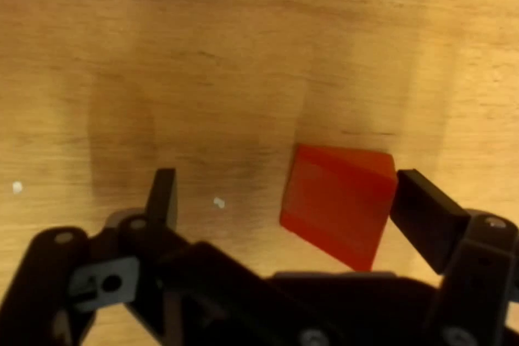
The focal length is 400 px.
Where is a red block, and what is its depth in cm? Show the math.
Pixel: (340, 188)
Opposite edges: (285, 190), (387, 216)
Apparent size = √((387 - 285)² + (216 - 190)²) = 105 px
Real size ≈ 4.4 cm
Distance from the camera = focal length × real size / apparent size = 400 × 4.4 / 105 = 16.8 cm
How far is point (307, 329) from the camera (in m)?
0.069
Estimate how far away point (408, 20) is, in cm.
16.7
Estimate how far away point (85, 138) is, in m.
0.160
